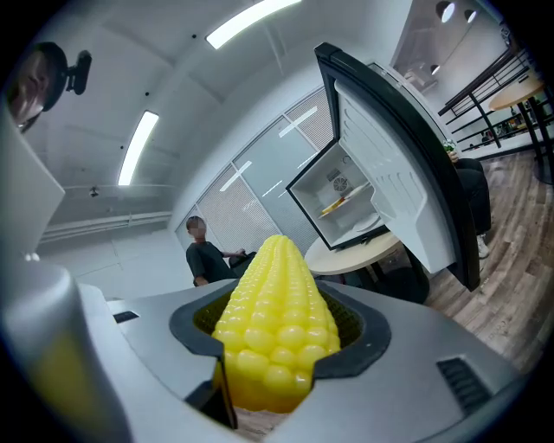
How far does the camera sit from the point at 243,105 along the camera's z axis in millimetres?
1753

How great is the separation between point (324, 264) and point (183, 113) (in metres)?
3.05

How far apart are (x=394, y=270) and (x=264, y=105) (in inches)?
107.69

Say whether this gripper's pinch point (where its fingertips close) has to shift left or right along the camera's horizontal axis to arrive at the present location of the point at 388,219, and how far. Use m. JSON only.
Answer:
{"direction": "right", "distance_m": 0.398}

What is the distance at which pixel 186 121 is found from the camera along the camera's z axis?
1.83m

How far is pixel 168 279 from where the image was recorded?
82.63 inches

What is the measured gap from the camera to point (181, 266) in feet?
8.05

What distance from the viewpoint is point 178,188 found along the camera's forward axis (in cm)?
242.7

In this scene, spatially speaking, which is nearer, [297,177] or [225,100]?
[297,177]

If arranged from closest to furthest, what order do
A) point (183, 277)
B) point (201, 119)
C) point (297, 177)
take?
point (297, 177), point (201, 119), point (183, 277)

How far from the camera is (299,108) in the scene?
60.32 inches

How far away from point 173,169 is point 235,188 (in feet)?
6.16

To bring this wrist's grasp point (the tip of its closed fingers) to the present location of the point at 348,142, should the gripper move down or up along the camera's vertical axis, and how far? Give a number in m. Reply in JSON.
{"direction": "up", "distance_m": 0.304}

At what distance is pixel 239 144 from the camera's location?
73.49 inches

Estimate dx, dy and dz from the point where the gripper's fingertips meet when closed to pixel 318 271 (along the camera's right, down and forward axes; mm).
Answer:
(222, 222, 532)

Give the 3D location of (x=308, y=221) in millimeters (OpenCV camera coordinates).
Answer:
(412, 45, 1723)

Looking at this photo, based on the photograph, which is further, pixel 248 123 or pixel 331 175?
pixel 248 123

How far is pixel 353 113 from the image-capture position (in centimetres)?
19.7

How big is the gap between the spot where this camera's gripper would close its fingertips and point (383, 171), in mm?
378

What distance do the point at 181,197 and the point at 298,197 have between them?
9.163 ft

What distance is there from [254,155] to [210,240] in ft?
5.62

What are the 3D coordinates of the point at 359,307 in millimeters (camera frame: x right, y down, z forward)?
(48, 52, 60)

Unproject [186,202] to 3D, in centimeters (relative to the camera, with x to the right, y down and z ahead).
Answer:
(-189.4, -34.5, 238.9)

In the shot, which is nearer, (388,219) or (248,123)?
(388,219)

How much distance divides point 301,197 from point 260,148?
4.738ft

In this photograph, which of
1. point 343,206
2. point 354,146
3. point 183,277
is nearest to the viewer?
point 354,146

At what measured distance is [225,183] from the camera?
2037mm
